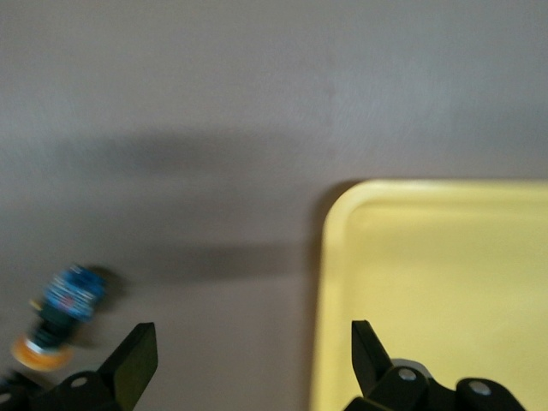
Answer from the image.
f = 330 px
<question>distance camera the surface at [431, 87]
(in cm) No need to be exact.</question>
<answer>25</answer>
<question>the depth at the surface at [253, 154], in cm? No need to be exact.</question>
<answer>26</answer>
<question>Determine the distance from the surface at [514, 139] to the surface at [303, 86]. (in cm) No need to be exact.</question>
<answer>17</answer>
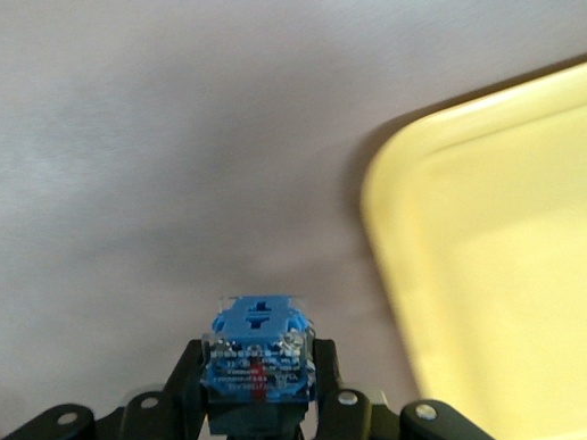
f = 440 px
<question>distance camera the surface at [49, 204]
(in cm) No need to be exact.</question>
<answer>23</answer>
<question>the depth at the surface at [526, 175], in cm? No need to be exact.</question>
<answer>21</answer>
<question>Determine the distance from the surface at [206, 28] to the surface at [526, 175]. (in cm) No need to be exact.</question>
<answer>16</answer>
